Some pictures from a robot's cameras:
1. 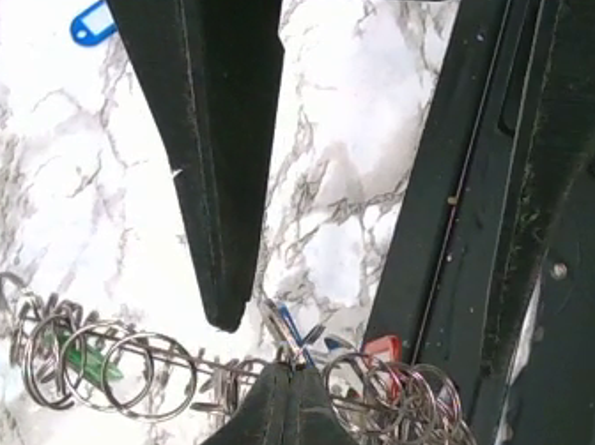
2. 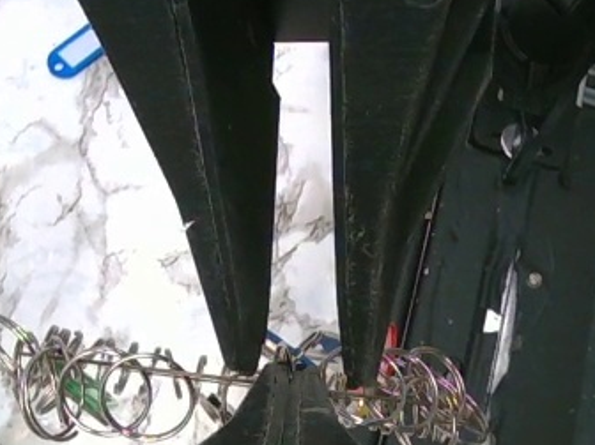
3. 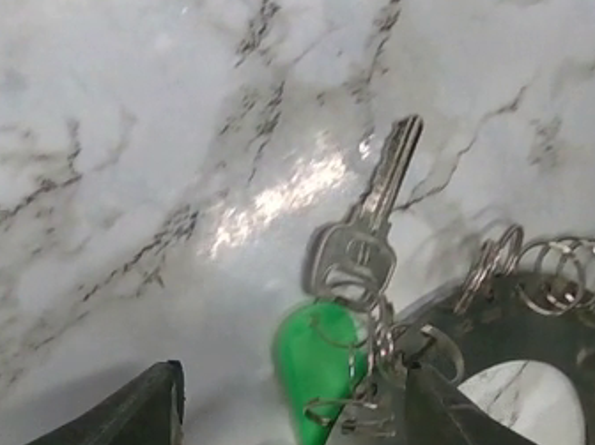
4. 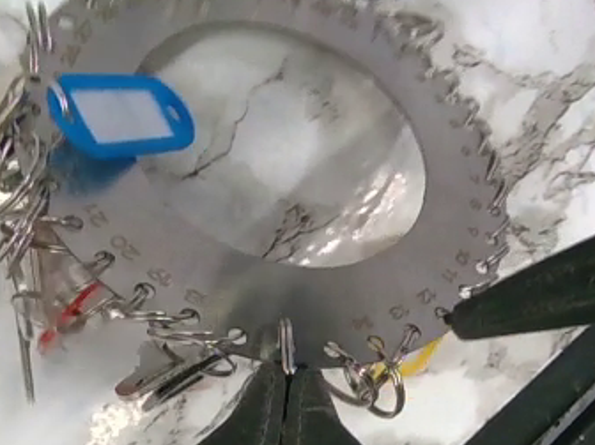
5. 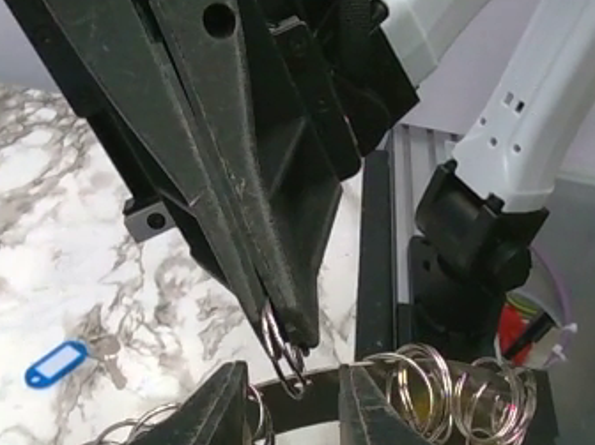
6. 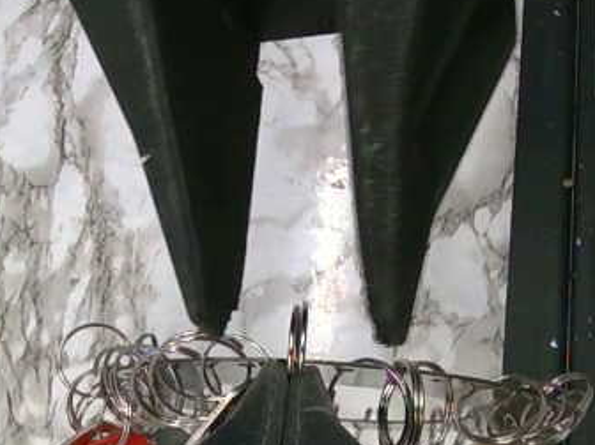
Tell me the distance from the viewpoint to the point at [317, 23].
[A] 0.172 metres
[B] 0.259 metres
A
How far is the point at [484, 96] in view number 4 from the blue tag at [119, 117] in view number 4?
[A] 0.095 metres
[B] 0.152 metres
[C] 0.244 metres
B
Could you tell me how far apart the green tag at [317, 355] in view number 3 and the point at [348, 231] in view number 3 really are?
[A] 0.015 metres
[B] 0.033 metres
B
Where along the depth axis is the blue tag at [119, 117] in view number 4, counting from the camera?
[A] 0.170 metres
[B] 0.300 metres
A
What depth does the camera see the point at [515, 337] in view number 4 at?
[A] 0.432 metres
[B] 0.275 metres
B
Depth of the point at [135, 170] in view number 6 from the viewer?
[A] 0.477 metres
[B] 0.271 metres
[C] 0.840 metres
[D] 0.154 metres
A
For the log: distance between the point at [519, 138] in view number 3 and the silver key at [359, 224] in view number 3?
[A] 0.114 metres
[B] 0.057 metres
B
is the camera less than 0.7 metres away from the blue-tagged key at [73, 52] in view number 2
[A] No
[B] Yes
B
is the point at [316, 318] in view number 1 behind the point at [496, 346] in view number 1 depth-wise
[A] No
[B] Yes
B
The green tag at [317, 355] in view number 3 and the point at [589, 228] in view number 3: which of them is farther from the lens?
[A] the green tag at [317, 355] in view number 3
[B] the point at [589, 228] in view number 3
B
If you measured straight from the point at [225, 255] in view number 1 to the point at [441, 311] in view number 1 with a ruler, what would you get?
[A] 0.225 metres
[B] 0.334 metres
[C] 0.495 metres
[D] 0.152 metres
B
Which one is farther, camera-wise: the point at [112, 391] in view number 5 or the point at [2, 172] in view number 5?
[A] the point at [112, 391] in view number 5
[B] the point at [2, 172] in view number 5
B
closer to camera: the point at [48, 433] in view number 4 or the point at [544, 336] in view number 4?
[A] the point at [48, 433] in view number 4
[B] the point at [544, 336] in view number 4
A
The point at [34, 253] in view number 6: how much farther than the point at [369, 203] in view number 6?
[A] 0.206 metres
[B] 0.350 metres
B
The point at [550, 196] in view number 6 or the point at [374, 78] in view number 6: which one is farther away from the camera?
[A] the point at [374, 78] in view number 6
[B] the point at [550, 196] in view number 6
B
